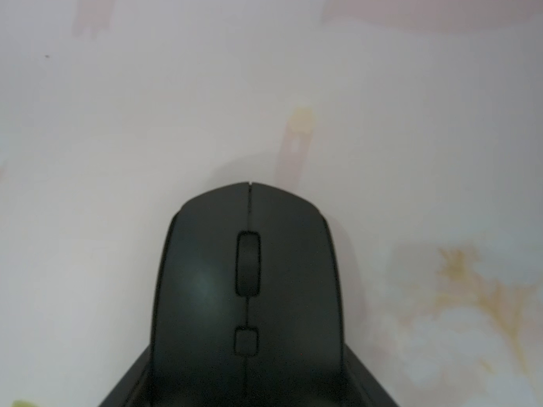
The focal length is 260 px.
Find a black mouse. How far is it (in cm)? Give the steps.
Location: (248, 379)
Edge pixels: (153, 314), (342, 314)
Size in the image = 342 - 153 = 189 px
Actual size: about 5.7 cm
Depth = focal length * actual size / size in the image = 260 * 5.7 / 189 = 7.8 cm
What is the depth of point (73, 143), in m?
0.109
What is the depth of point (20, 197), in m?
0.109
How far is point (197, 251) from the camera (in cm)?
8.2
